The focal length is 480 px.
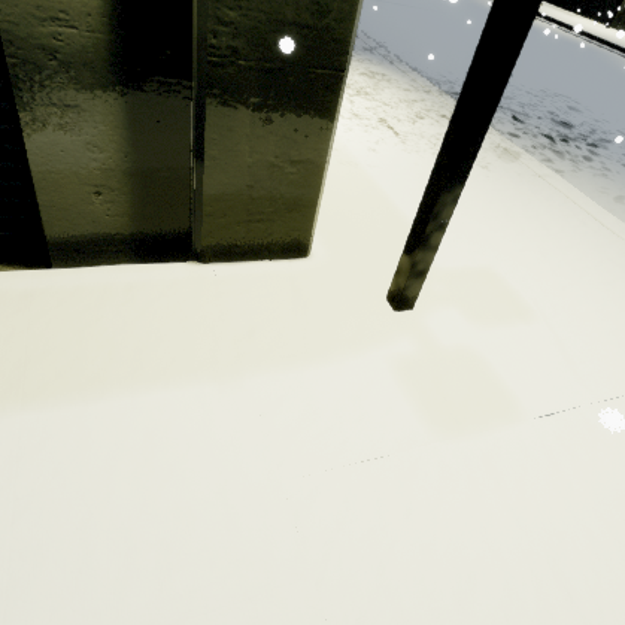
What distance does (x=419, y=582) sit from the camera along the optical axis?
231 cm

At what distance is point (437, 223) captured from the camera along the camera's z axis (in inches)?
131

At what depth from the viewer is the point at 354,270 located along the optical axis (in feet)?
13.7

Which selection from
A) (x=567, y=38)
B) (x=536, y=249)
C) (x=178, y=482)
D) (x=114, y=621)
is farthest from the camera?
(x=567, y=38)

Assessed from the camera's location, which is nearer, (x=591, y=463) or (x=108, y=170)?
(x=591, y=463)

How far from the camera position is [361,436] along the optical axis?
9.49 ft

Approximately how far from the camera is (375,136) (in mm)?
6697

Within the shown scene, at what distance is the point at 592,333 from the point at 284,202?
2.93 metres

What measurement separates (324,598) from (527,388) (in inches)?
83.5

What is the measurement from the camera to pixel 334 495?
257 cm

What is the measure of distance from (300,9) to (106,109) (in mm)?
1350

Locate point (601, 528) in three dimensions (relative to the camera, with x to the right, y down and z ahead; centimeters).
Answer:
(169, 126, 269)

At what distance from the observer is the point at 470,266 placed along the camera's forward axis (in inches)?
181

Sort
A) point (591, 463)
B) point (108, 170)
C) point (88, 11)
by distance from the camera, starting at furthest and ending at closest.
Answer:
point (108, 170) → point (591, 463) → point (88, 11)

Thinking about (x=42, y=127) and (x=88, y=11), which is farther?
(x=42, y=127)

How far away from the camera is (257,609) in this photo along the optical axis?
2.12 meters

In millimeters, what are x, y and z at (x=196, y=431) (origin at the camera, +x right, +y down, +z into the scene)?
(-648, 673, 2719)

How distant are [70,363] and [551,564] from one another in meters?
2.96

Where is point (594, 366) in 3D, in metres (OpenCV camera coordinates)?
(2.31, 0.44, 3.77)

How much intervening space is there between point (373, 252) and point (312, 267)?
27.4 inches

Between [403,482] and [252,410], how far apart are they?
0.98 metres

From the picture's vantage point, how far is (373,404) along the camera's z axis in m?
3.09
